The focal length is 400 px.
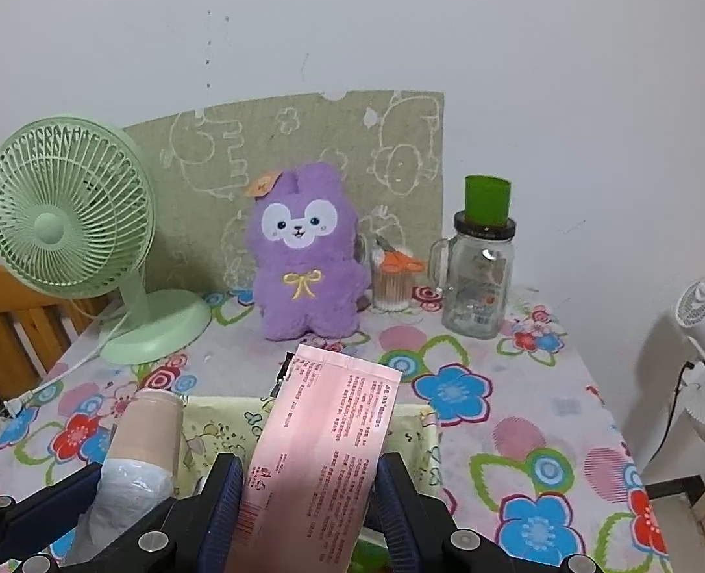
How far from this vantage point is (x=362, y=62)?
45.5 cm

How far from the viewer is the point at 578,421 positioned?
1.108 feet

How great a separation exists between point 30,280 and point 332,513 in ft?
1.473

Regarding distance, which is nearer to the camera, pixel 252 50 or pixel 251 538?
pixel 251 538

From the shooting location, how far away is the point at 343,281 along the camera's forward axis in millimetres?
463

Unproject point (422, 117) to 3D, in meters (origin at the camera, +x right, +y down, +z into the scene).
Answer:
(0.095, -0.223, 0.487)

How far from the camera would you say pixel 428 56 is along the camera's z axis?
448 millimetres

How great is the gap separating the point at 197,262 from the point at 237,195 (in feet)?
0.416

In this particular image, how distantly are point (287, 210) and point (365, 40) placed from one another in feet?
0.813

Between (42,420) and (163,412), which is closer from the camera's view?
(163,412)

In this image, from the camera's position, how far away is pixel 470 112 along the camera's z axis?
0.479m

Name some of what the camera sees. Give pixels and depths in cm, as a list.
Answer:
- pink flat packet [318,477]: 10.7 cm

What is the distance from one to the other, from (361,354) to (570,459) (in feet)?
0.827

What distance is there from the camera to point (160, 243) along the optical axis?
57.1 centimetres

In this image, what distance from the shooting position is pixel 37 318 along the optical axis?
0.590 meters

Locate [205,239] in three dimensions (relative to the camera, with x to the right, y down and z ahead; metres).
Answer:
(-0.216, -0.076, 0.568)

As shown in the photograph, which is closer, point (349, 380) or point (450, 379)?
point (349, 380)

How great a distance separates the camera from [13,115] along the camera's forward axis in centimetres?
44.5
